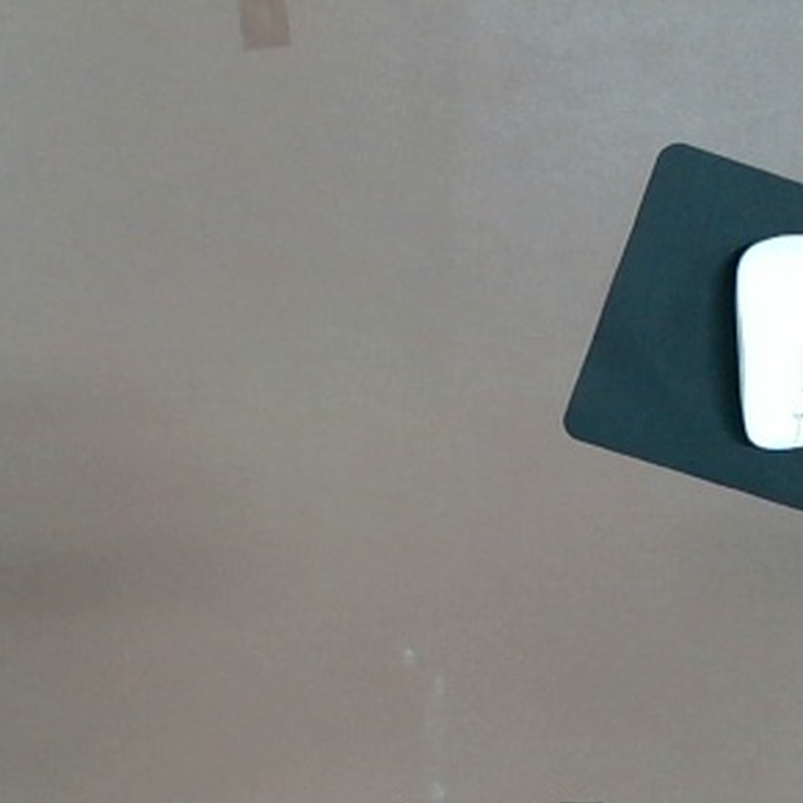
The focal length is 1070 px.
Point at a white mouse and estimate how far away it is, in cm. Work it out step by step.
Pixel: (796, 307)
Edge pixels: (796, 235), (796, 448)
Size in pixels = 448 − 235 = 213 px
Actual size ≈ 11.0 cm
Distance = focal length × actual size / size in pixels = 1070 × 11.0 / 213 = 55.3 cm
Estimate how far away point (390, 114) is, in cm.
54.6
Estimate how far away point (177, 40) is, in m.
0.539
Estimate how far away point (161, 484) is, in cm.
58.6
